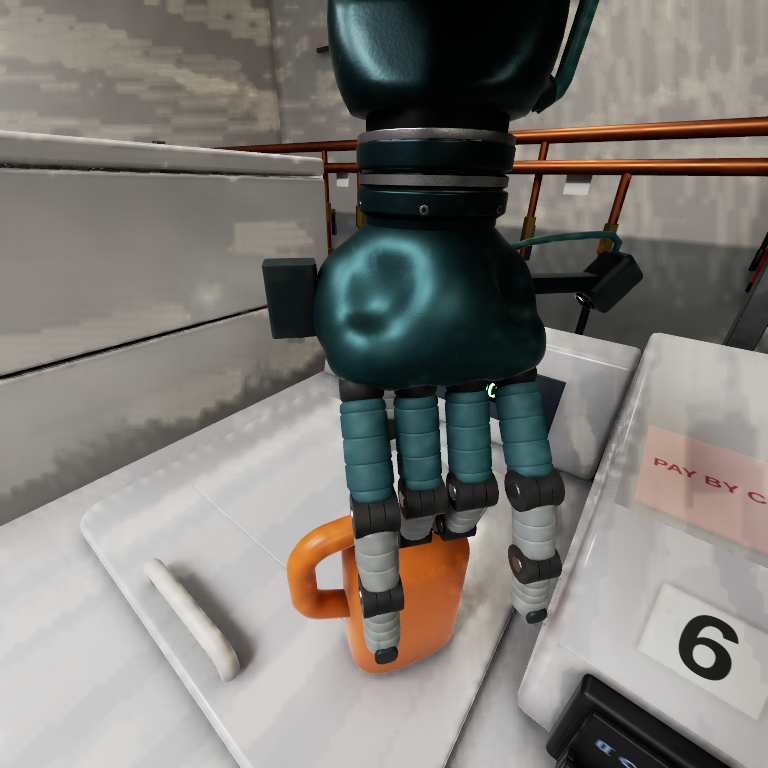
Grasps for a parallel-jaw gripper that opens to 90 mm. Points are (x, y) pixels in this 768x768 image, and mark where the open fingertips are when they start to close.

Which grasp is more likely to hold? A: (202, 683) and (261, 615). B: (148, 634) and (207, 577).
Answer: B

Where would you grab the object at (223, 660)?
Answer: [[168, 637], [211, 601]]

